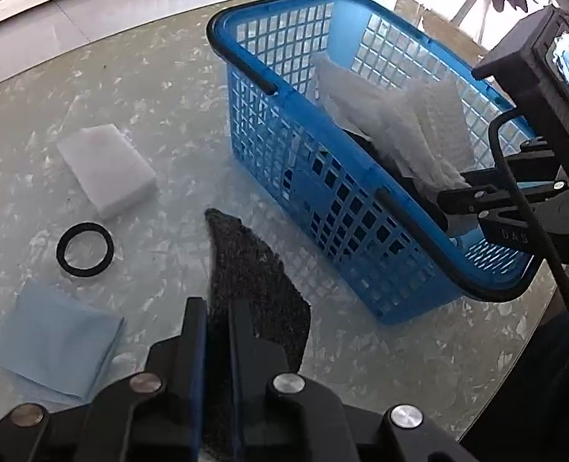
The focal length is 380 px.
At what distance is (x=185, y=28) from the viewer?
1.459 feet

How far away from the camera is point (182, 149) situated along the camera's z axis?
337mm

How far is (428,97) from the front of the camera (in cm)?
23.5

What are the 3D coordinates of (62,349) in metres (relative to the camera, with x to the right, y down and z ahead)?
(-0.152, 0.088, 0.227)

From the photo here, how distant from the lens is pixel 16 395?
202 mm

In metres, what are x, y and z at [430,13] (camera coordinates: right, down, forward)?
(0.306, -0.411, 0.620)

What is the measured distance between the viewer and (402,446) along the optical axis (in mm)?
60

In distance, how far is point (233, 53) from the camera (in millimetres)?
222

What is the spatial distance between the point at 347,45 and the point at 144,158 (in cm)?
22.3

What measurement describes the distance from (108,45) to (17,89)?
0.131 metres

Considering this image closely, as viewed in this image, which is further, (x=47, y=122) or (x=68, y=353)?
(x=47, y=122)

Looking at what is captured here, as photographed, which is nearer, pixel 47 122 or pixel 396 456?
pixel 396 456

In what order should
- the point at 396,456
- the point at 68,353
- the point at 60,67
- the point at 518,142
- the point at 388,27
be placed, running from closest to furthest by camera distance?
1. the point at 396,456
2. the point at 68,353
3. the point at 518,142
4. the point at 388,27
5. the point at 60,67

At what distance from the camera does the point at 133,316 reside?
25.4 centimetres

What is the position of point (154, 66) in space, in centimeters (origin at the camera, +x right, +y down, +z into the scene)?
(-14.5, -19.1, 39.3)

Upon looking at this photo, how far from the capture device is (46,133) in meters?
0.318

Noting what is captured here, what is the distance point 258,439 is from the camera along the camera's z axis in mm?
65

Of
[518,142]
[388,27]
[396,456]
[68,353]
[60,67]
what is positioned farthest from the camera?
[60,67]

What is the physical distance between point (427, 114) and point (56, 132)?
335 mm

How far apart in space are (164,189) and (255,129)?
99 mm

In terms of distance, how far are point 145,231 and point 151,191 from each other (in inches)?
1.49

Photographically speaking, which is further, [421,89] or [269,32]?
[269,32]

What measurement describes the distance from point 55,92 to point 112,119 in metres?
0.092
